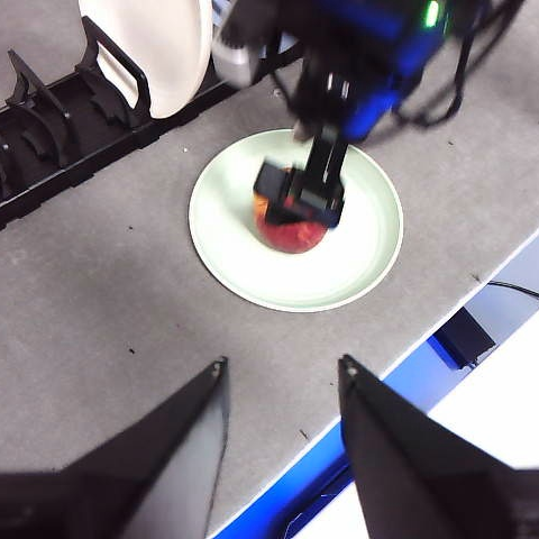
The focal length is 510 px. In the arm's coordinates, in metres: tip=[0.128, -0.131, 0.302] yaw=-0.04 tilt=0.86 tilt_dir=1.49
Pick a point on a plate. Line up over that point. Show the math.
Plate: at (319, 280)
Going straight down, the gripper lands at: (266, 501)
Offset right in the picture ≈ 0.046 m
Offset up in the picture ≈ 0.184 m
Picture right, in the arm's axes = (cos(yaw), sin(yaw)) = (cos(-0.04), sin(-0.04)) = (0.999, -0.040)
Picture up, in the arm's axes = (-sin(yaw), cos(yaw)) = (0.040, 0.999)
Move = offset right × picture right + offset up × picture up = 0.046 × (0.999, -0.040) + 0.184 × (0.040, 0.999) = (0.053, 0.182) m
Target = tip + move = (0.128, -0.131) + (0.053, 0.182) = (0.181, 0.051) m
Distance to move = √(0.053² + 0.182²) = 0.190 m
Already lined up (within 0.02 m)? 0.190 ≥ 0.02, so no
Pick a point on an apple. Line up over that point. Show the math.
Apple: at (294, 238)
Going straight down, the gripper lands at: (266, 501)
Offset right in the picture ≈ 0.020 m
Offset up in the picture ≈ 0.199 m
Picture right, in the arm's axes = (cos(yaw), sin(yaw)) = (cos(-0.04), sin(-0.04)) = (0.999, -0.040)
Picture up, in the arm's axes = (-sin(yaw), cos(yaw)) = (0.040, 0.999)
Move = offset right × picture right + offset up × picture up = 0.020 × (0.999, -0.040) + 0.199 × (0.040, 0.999) = (0.028, 0.198) m
Target = tip + move = (0.128, -0.131) + (0.028, 0.198) = (0.156, 0.067) m
Distance to move = √(0.028² + 0.198²) = 0.200 m
Already lined up (within 0.02 m)? 0.200 ≥ 0.02, so no
